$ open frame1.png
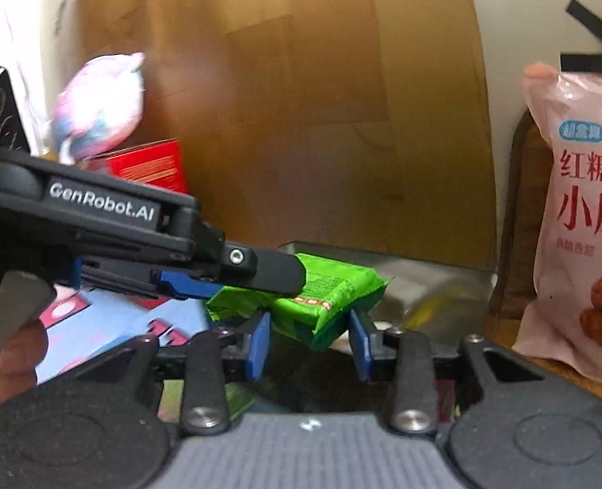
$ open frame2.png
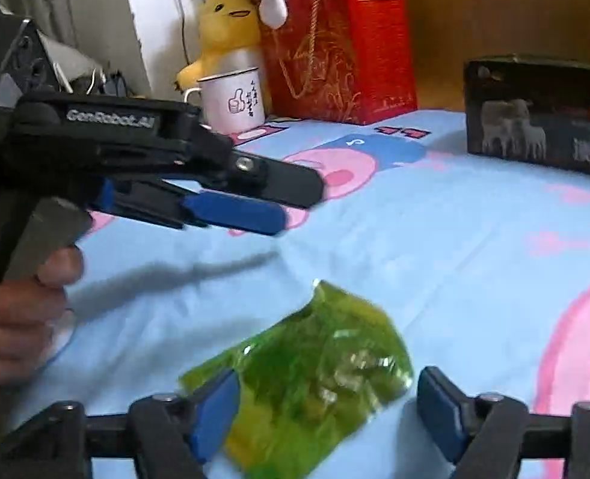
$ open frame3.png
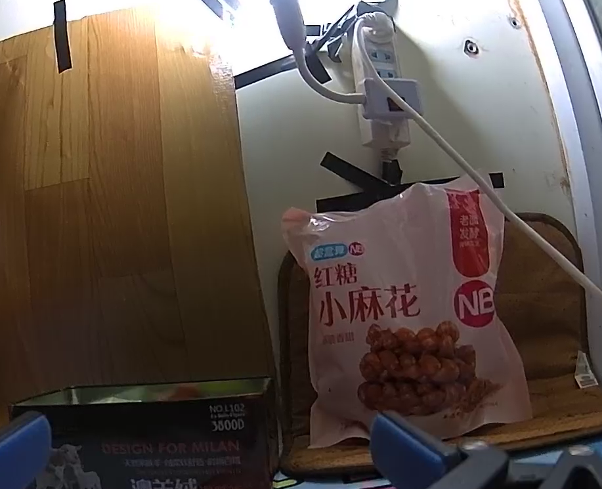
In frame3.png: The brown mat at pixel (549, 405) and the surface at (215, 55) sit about 55.2 centimeters from each other.
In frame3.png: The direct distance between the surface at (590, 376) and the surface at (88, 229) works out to 63.1 centimeters.
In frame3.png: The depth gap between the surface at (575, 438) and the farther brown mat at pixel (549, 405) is 11.1 centimeters.
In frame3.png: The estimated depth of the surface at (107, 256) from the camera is 52.0 centimeters.
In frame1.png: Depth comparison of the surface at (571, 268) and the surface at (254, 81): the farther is the surface at (254, 81).
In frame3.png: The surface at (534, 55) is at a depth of 59.7 centimeters.
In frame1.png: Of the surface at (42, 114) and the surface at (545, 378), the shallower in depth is the surface at (545, 378).
